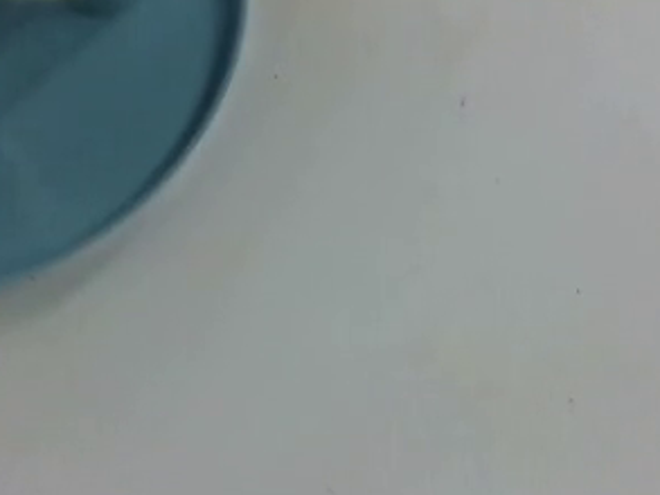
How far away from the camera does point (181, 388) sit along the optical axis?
0.370m

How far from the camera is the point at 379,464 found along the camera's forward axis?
36.2 centimetres

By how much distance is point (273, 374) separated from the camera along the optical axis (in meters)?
0.371

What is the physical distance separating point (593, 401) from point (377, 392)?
2.29 inches

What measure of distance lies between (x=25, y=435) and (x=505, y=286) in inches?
5.45

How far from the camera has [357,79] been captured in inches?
15.94

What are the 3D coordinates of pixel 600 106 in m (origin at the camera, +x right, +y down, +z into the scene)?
(0.078, -0.041, 0.401)

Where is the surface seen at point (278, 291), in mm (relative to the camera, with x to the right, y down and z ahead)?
(-15, 12, 380)

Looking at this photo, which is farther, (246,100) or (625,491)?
(246,100)

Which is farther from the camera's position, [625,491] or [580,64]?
[580,64]

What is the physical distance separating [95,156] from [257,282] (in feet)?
0.199

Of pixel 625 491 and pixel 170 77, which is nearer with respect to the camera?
pixel 625 491

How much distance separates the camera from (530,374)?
0.371 meters

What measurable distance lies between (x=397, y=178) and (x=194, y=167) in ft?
0.193

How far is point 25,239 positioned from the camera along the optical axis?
0.384 m

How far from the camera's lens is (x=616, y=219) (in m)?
0.387

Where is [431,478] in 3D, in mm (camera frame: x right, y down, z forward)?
(27, 62, 360)

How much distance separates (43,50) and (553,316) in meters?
0.168

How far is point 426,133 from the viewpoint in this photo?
0.398 meters

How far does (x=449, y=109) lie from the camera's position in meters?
0.401

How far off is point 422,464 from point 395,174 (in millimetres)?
86
